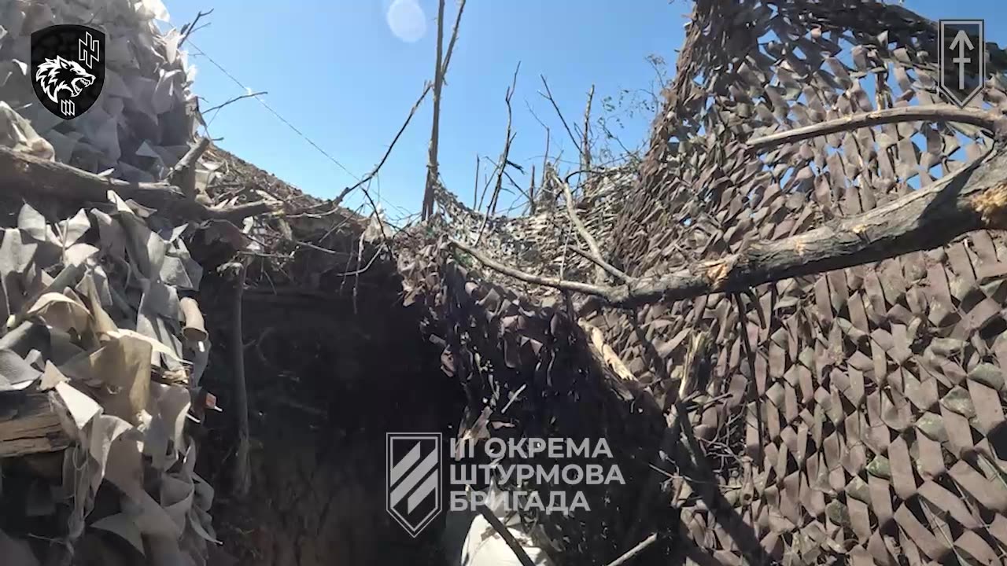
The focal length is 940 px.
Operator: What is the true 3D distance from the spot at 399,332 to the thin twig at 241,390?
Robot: 3.0 feet
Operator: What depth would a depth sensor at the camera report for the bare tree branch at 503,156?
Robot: 12.2 feet
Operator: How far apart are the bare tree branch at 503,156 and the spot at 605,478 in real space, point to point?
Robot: 4.6 feet
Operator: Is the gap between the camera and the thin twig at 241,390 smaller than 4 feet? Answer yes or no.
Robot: no
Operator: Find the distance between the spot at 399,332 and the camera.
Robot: 12.7 feet
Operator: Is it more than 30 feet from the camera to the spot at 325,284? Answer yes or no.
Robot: no
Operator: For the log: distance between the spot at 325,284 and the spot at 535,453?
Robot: 3.6 feet
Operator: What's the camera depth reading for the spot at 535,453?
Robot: 10.1 feet
